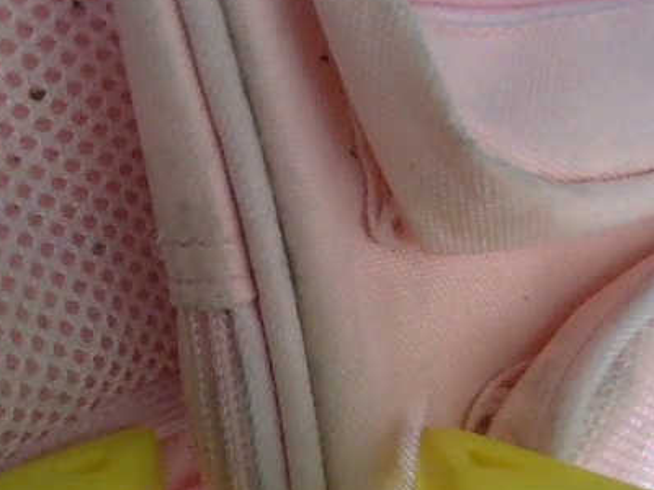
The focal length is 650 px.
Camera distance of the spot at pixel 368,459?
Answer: Around 8.9 cm.
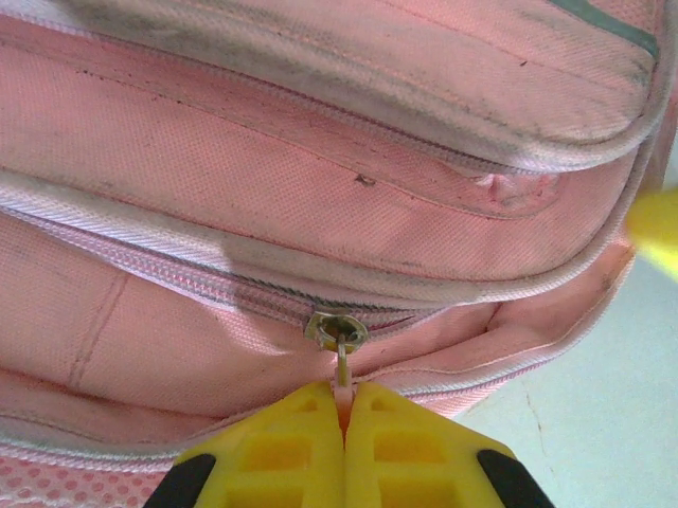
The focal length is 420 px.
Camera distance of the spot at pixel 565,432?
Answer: Around 21.9 cm.
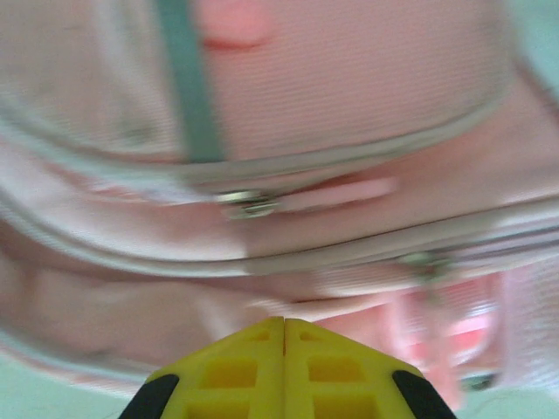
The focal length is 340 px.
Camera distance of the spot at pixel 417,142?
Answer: Around 8.8 cm.
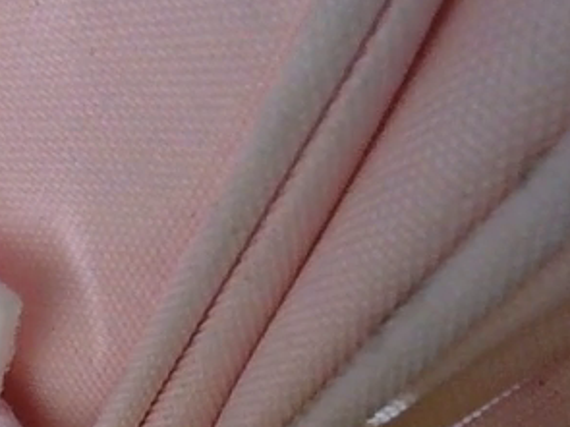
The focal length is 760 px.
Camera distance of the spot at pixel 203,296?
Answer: Around 7.4 cm.
